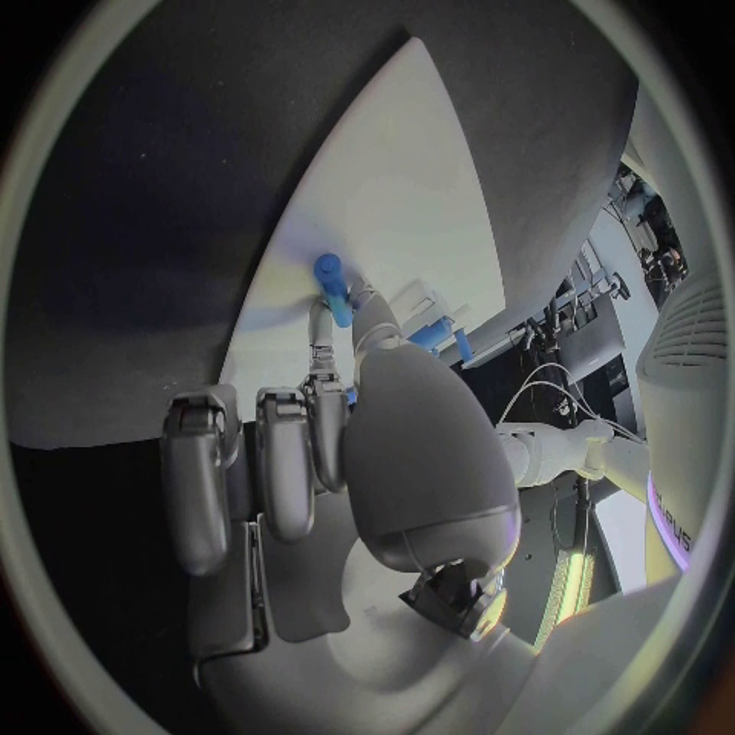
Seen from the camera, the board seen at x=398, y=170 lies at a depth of 7.3 cm.
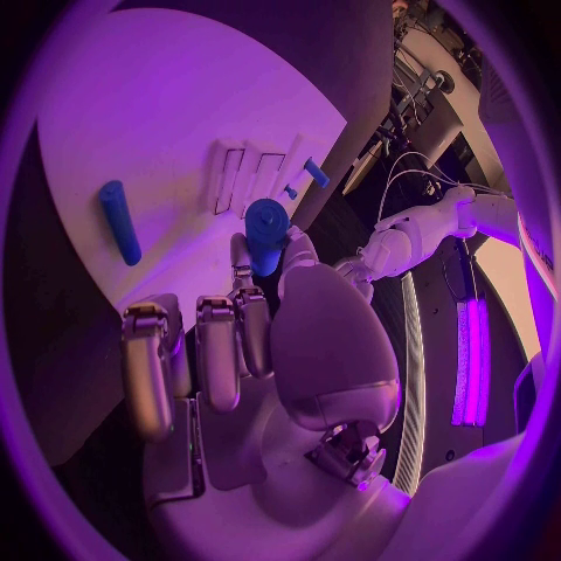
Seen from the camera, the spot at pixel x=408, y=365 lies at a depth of 158.2 cm.
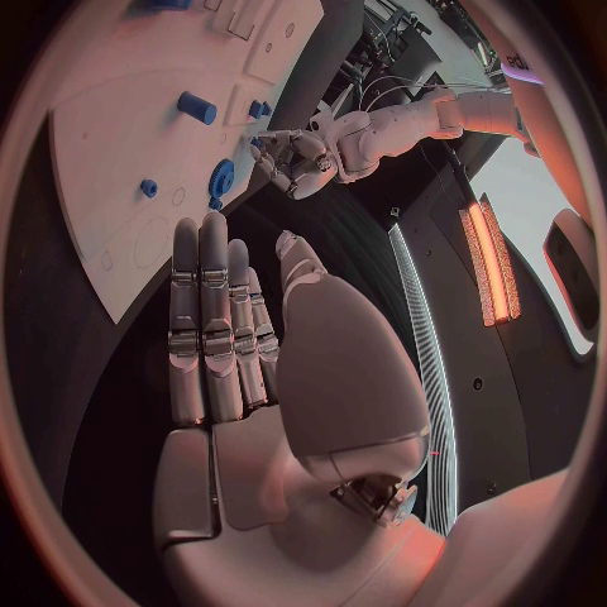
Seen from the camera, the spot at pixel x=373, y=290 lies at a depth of 154.1 cm.
